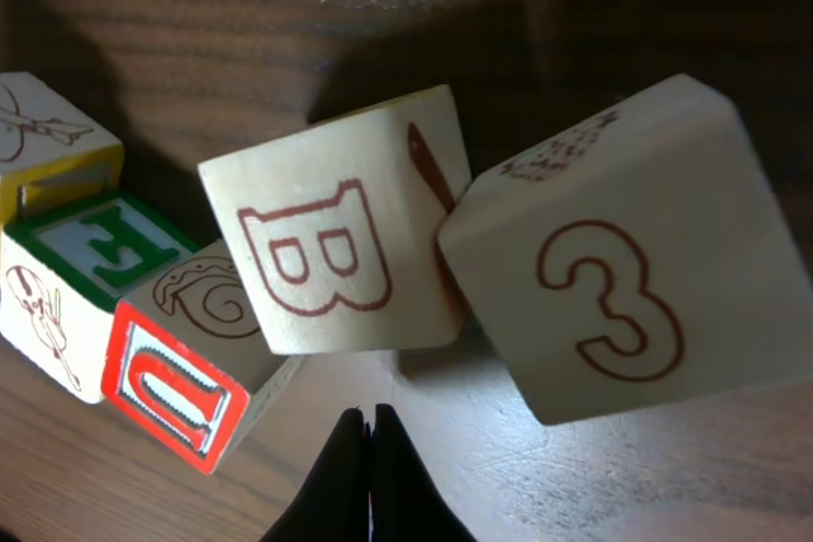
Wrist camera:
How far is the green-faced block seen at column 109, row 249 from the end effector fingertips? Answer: 64 mm
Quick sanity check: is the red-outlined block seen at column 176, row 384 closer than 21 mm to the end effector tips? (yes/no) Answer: no
